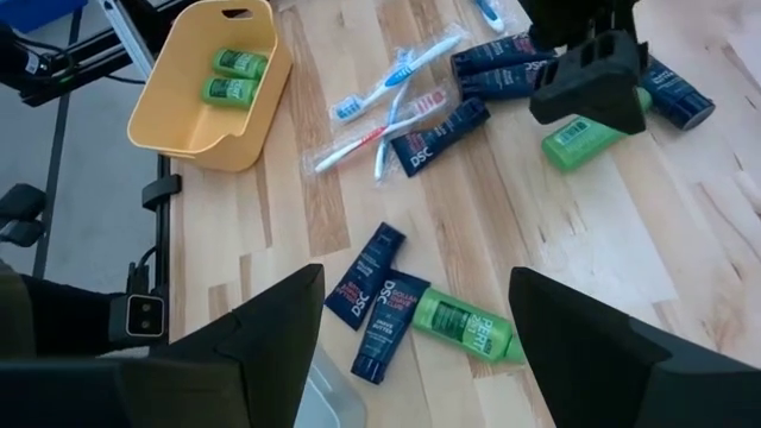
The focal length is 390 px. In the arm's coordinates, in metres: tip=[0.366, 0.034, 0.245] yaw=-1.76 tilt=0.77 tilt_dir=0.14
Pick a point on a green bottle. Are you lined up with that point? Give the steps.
Green bottle: pixel (473, 328)
Going straight down, the gripper lands at: (478, 335)
Error right in the image ≈ -0.004 m
Error up in the image ≈ 0.005 m
Image right, in the arm's axes = (cos(yaw), sin(yaw)) = (cos(-1.76), sin(-1.76)) = (-0.188, -0.982)
Image up, in the arm's axes = (-sin(yaw), cos(yaw)) = (0.982, -0.188)
Move = error right × image right + error up × image up = -0.004 × (-0.188, -0.982) + 0.005 × (0.982, -0.188) = (0.006, 0.003) m
New position = tip + move = (0.366, 0.034) + (0.006, 0.003) = (0.372, 0.037) m
Length of the move = √(0.006² + 0.003²) = 0.007 m
Lined up (within 0.02 m)? 0.007 < 0.02, so yes
